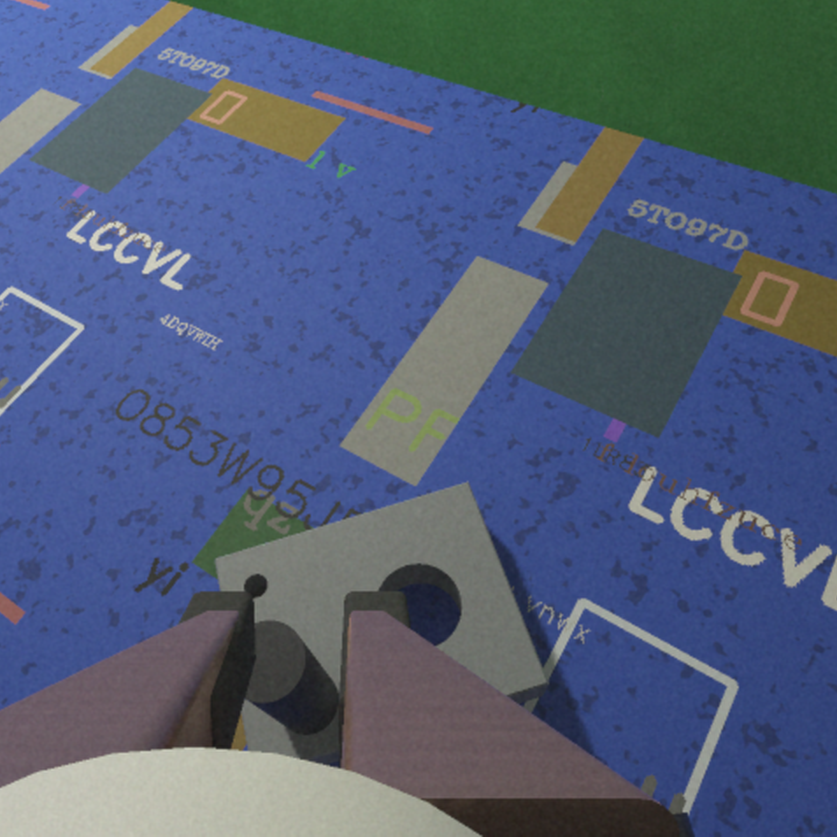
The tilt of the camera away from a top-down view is 30 deg.
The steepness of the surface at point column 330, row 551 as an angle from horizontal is 0 deg.
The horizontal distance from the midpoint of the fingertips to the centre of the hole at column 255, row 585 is 4.0 cm.
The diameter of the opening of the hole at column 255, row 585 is 0.7 cm.
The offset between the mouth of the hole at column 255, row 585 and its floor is 1.1 cm.
